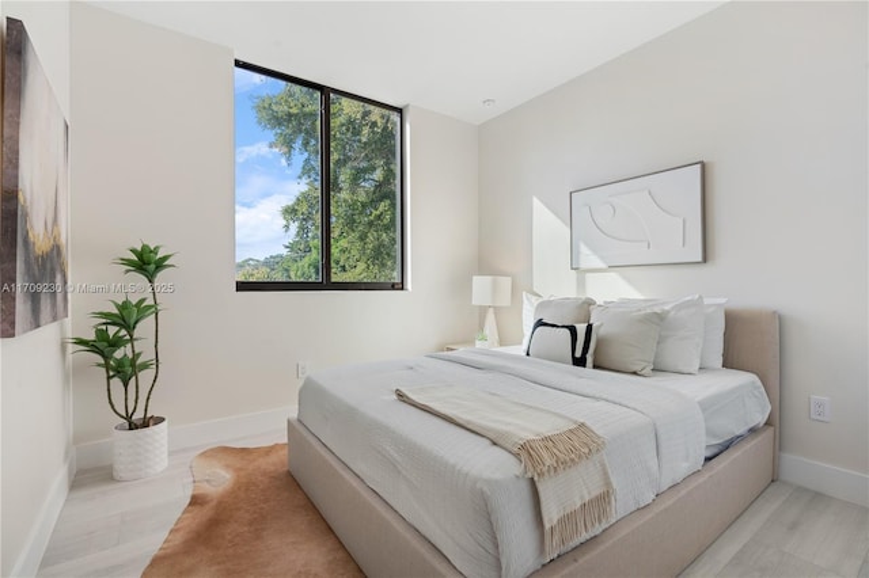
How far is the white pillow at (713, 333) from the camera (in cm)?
227.7
